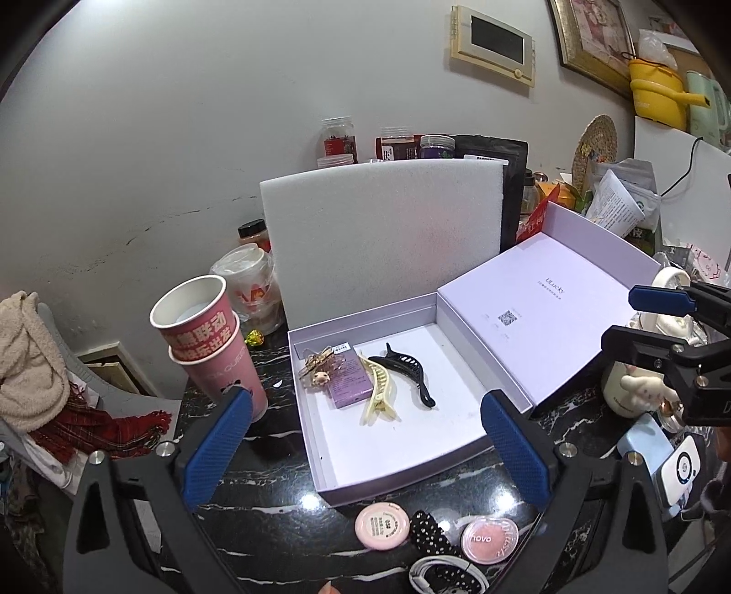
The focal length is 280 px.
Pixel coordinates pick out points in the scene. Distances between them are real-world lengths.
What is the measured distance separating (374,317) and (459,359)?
13.1cm

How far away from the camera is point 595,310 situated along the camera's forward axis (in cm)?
25.7

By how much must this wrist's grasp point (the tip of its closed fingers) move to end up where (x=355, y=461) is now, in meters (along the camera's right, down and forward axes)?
(-0.009, 0.126, 0.136)

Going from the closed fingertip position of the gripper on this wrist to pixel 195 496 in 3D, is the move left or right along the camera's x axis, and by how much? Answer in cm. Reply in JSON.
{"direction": "left", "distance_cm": 4.8}

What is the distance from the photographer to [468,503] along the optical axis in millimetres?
213

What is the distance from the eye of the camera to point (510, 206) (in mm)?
361

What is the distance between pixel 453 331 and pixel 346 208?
0.222 metres

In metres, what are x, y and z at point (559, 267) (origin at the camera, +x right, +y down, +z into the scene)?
(0.279, -0.061, 0.328)

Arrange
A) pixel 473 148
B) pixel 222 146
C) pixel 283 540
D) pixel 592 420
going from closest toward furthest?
pixel 283 540
pixel 592 420
pixel 473 148
pixel 222 146

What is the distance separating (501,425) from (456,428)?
8.70 inches

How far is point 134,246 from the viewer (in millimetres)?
491

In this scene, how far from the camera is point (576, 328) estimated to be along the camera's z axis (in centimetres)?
25.7

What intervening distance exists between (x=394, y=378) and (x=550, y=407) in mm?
211

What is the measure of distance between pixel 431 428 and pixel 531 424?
23.1 centimetres

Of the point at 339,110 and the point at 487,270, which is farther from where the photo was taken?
the point at 339,110

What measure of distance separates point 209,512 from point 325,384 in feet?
0.722

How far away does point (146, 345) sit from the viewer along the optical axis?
651 millimetres

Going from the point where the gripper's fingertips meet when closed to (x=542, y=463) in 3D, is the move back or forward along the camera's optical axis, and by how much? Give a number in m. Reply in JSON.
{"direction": "back", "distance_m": 0.072}

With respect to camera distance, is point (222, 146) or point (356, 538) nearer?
point (356, 538)

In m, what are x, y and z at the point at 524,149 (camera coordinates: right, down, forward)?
(0.227, -0.228, 0.304)

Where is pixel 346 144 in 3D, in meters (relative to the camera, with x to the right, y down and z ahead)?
(-0.031, -0.296, 0.441)

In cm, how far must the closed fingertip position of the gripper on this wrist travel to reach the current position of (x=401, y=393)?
21.6

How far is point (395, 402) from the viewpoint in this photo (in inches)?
12.64

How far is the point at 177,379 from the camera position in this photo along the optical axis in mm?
746

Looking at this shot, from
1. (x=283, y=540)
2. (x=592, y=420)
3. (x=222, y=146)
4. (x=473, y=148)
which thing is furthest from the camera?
(x=222, y=146)

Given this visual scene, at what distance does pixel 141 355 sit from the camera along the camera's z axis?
0.666 meters
